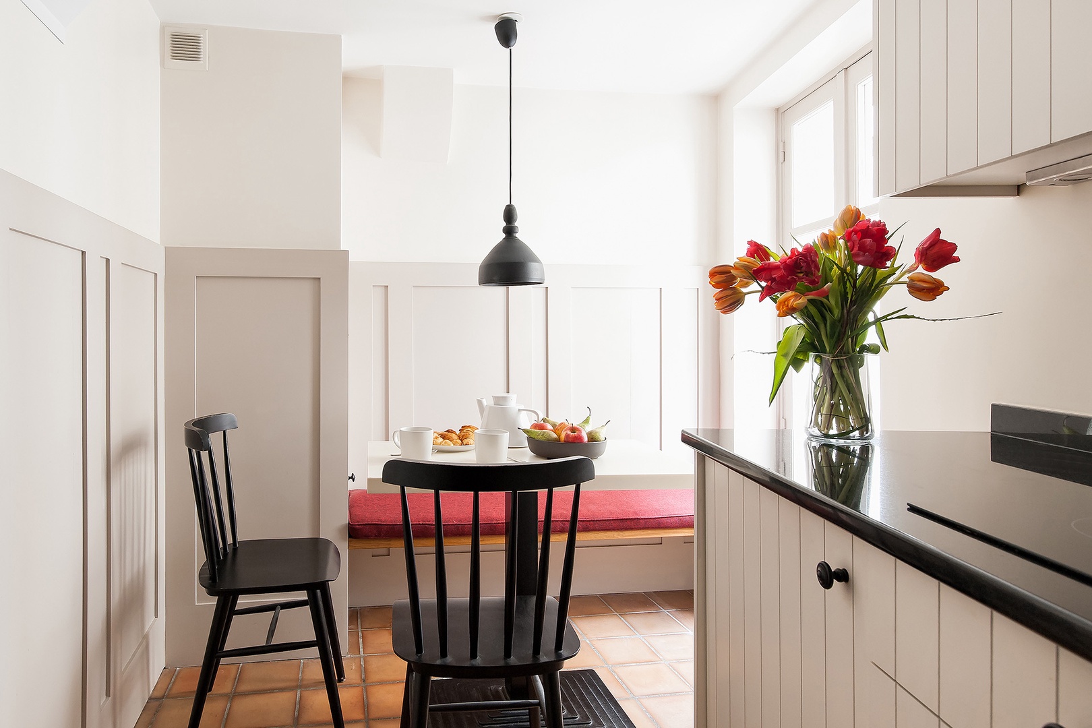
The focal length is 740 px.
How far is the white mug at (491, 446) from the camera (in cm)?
221.9
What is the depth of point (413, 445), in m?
2.311
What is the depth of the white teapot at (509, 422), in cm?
255.7
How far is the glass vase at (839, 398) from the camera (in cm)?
155.8
